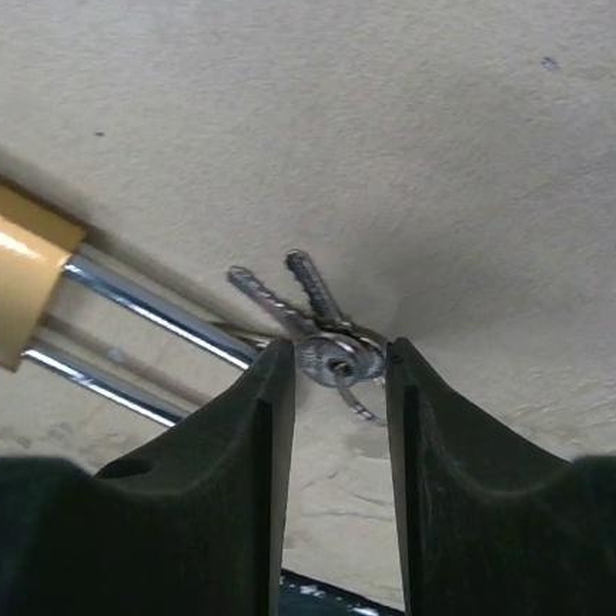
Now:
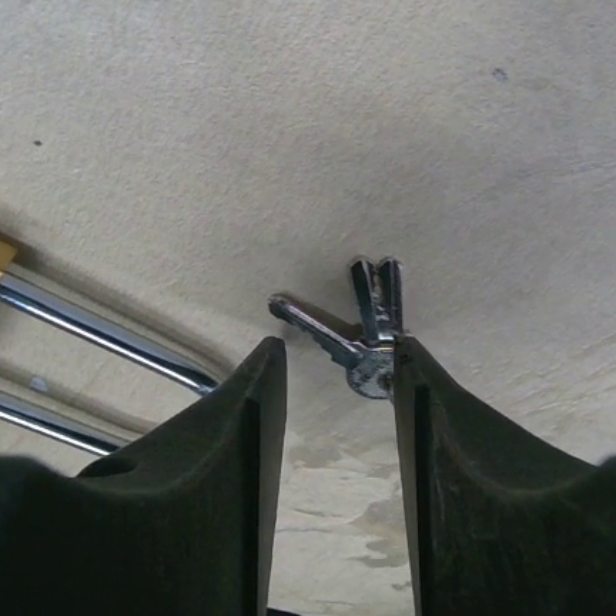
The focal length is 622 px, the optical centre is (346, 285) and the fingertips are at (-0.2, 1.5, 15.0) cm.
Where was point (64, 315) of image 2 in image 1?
[130, 295]
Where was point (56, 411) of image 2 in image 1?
[130, 382]
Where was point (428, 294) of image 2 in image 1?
[481, 293]
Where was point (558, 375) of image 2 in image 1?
out of view
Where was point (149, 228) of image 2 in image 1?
[203, 216]
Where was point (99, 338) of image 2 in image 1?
[160, 319]
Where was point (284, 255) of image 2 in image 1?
[332, 247]
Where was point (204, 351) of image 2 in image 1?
[261, 335]
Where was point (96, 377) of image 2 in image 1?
[163, 353]
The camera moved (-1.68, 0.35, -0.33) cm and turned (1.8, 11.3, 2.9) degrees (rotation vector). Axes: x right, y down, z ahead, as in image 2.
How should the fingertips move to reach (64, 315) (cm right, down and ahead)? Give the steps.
In image 1: (130, 295)
Lens distortion: small
Without the rotation = (130, 295) rotated by (-1.8, -11.3, -2.9) degrees = (-19, 332)
Parallax in x = -19 - 64 = -83 px
Pixels from centre = -19 - 346 = -365 px
Depth = (focal length · move right - pixels from centre · move ahead) / parallax = (622 · (-1.68) - (-365) · (-0.33)) / (-83) = (-1044.96 - 120.45) / (-83) = -1165.41 / (-83) = 14.0 cm
Right of the camera = (x - centre x) · depth / focal length = (64 - 346) · 14.0 / 622 = -6.3 cm
Down from the camera = (y - centre y) · depth / focal length = (315 - 285) · 14.0 / 622 = 0.7 cm
Offset = (right, down, depth) - fingertips = (-6.3, 0.7, 14.0) - (-0.2, 1.5, 15.0) = (-6.1, -0.8, -1.0) cm
If I closed now, would that point be between the fingertips? no
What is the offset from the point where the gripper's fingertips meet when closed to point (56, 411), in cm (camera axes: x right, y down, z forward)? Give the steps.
In image 1: (130, 382)
Lens distortion: small
Without the rotation = (130, 382) rotated by (-1.8, -11.3, -2.9) degrees = (-15, 428)
Parallax in x = -15 - 56 = -71 px
Pixels from centre = -15 - 346 = -361 px
Depth = (focal length · move right - pixels from centre · move ahead) / parallax = (622 · (-1.68) - (-361) · (-0.33)) / (-71) = (-1044.96 - 119.13) / (-71) = -1164.09 / (-71) = 16.4 cm
Right of the camera = (x - centre x) · depth / focal length = (56 - 346) · 16.4 / 622 = -7.6 cm
Down from the camera = (y - centre y) · depth / focal length = (411 - 285) · 16.4 / 622 = 3.3 cm
Offset = (right, down, depth) - fingertips = (-7.6, 3.3, 16.4) - (-0.2, 1.5, 15.0) = (-7.4, 1.8, 1.4) cm
If I closed now, would that point be between the fingertips? no
